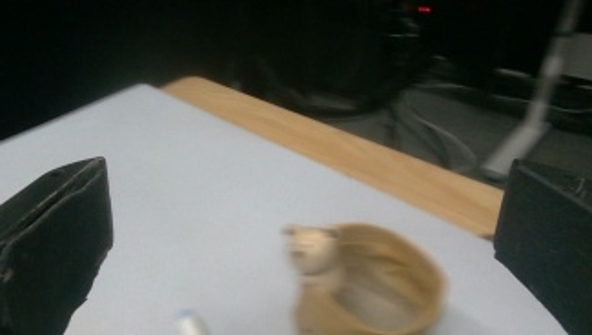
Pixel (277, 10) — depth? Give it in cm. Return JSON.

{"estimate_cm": 147.5}

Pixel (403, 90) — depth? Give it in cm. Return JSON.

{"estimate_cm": 189.8}

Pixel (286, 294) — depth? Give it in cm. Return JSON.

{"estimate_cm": 30.5}

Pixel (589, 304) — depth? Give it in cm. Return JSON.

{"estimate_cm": 7.3}

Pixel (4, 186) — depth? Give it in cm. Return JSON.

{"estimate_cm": 41.9}

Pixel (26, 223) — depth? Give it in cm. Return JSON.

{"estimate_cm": 6.0}

